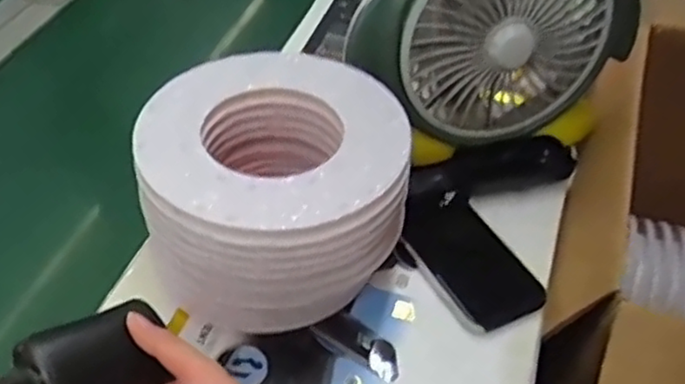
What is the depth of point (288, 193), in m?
0.476
